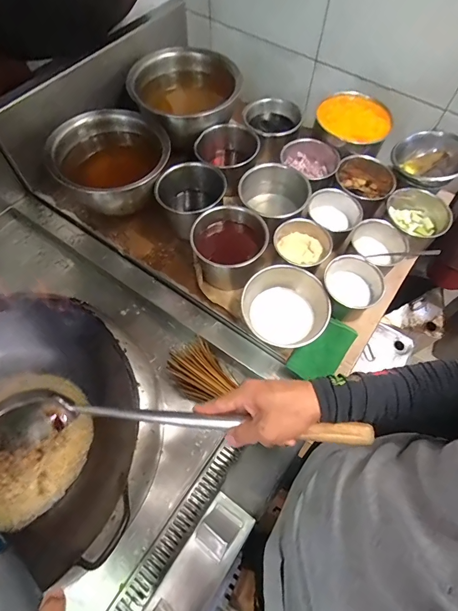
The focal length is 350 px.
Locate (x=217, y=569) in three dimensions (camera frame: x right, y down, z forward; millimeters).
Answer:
(-18, 423, 562)

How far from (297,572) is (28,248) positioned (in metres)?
0.93

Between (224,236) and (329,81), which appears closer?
(224,236)

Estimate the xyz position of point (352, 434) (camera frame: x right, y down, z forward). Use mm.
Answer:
(144, 151, 411)

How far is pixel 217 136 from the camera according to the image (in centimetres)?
88.3

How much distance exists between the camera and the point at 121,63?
865mm

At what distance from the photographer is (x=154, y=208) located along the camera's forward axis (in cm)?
83.3

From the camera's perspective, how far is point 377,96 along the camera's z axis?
1008mm

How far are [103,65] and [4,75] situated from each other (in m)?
0.27

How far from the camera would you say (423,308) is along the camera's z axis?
1.23m

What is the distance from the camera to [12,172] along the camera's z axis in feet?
2.80

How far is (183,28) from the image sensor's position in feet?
3.28

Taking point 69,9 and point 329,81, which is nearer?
point 69,9

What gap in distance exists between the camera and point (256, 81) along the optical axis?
4.102 feet

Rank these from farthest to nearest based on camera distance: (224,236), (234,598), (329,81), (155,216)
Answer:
(234,598) > (329,81) > (155,216) > (224,236)

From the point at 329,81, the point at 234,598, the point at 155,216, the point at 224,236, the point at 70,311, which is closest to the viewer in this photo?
the point at 70,311

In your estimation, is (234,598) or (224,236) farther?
(234,598)

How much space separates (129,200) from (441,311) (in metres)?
1.09

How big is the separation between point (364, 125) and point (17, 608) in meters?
1.07

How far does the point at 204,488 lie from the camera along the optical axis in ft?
2.23

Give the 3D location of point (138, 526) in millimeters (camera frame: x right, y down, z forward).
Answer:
(-175, 426, 675)

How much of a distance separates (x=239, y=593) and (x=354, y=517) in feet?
3.64

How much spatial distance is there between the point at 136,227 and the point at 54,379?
399mm
